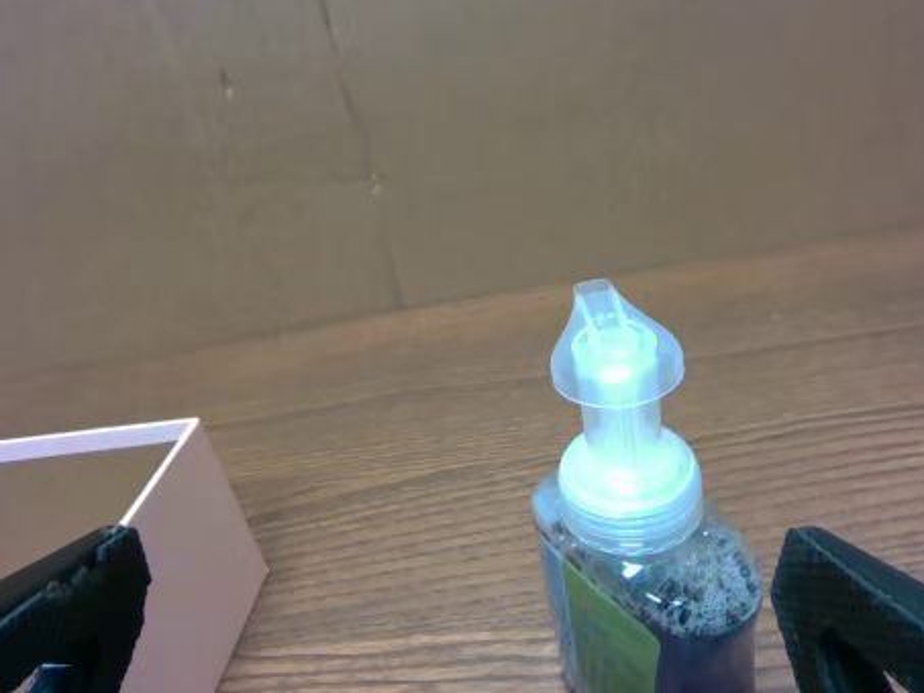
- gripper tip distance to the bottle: 115 mm
